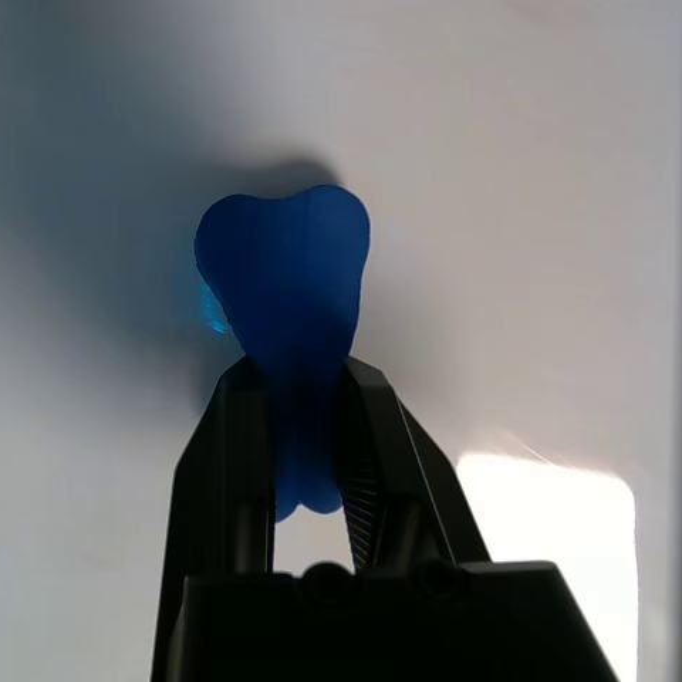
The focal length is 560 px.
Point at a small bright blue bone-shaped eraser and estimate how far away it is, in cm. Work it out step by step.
Location: (282, 262)
Edge pixels: (277, 199), (312, 509)
Apparent span = √((312 - 277)² + (509 - 199)²) = 312 px
True span ≈ 7.4 cm
Distance = focal length × true span / apparent span = 560 × 7.4 / 312 = 13.3 cm
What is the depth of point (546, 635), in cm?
6.1
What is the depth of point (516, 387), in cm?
16.5
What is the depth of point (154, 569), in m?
0.179
